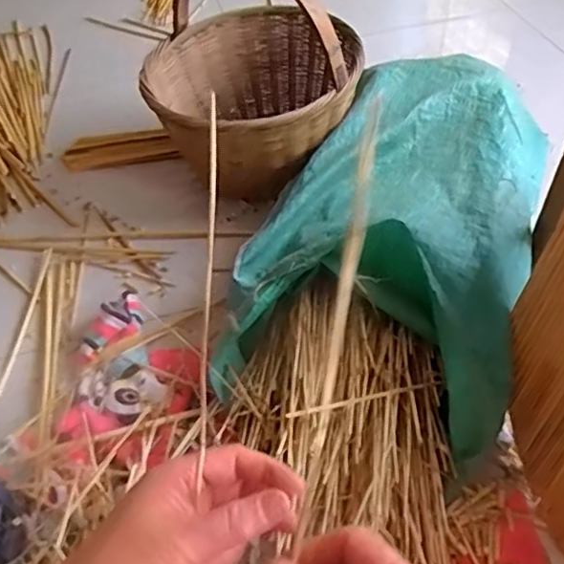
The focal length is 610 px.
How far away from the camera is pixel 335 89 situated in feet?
3.498

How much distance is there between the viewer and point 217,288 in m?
1.131

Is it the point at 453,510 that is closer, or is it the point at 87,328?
the point at 453,510

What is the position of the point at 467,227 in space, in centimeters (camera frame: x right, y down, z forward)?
(28.6, -8.3, 92.9)

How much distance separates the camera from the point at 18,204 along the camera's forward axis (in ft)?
4.221

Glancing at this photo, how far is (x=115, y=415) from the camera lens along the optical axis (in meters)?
0.931

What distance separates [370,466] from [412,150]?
1.936ft

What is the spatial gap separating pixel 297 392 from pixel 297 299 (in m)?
0.161

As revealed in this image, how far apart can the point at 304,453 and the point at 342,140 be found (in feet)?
1.914

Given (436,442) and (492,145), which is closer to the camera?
(436,442)

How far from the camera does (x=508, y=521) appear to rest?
80.2 cm

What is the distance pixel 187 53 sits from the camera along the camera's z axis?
1286 mm

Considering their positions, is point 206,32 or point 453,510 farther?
point 206,32

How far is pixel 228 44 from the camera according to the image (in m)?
1.341

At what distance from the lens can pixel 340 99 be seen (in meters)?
1.101

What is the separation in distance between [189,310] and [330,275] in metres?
0.291

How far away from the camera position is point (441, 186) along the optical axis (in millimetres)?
1018

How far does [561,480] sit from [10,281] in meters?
1.001

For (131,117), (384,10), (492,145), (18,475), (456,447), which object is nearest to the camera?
(456,447)

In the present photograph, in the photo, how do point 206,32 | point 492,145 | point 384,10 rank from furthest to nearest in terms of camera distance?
point 384,10 → point 206,32 → point 492,145

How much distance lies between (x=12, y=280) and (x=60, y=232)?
0.127m

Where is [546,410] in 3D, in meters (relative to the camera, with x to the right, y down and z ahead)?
(0.347, 0.169, 0.795)

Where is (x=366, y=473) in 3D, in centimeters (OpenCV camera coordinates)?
(10.5, 23.7, 75.9)
